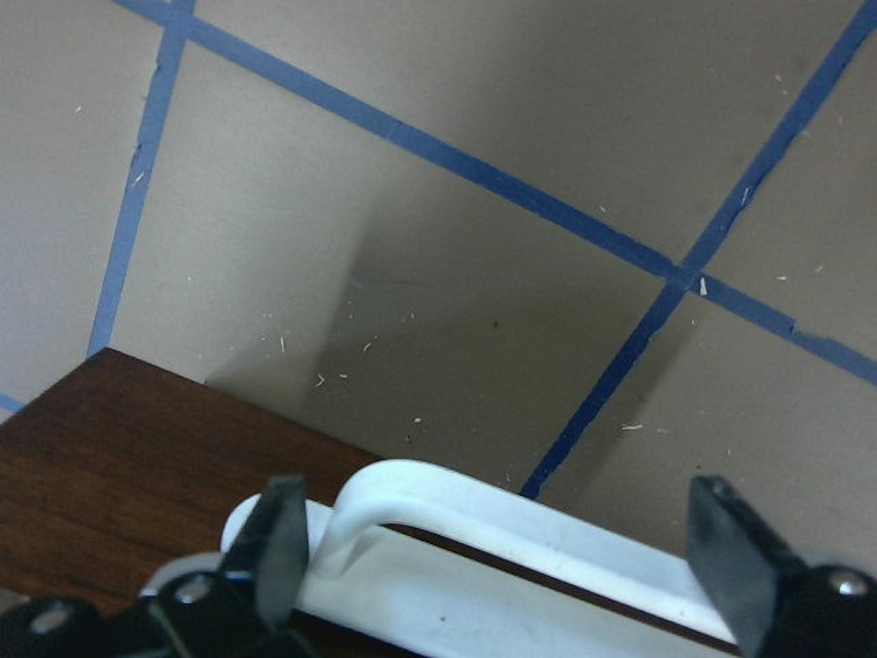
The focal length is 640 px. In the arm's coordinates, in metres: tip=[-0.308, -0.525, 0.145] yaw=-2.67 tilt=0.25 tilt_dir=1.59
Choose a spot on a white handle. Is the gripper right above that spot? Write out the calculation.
White handle: pixel (418, 494)
Where the gripper would land: (495, 483)
Offset right in the picture ≈ -0.017 m
Offset up in the picture ≈ 0.006 m
Picture right, in the arm's axes = (cos(yaw), sin(yaw)) = (cos(-2.67), sin(-2.67)) = (-0.891, -0.454)
Picture up, in the arm's axes = (-sin(yaw), cos(yaw)) = (0.454, -0.891)
Move = offset right × picture right + offset up × picture up = -0.017 × (-0.891, -0.454) + 0.006 × (0.454, -0.891) = (0.018, 0.002) m
New position = tip + move = (-0.308, -0.525) + (0.018, 0.002) = (-0.290, -0.523) m
Distance to move = √(0.018² + 0.002²) = 0.018 m
Lined up (within 0.02 m)? 0.018 < 0.02, so yes
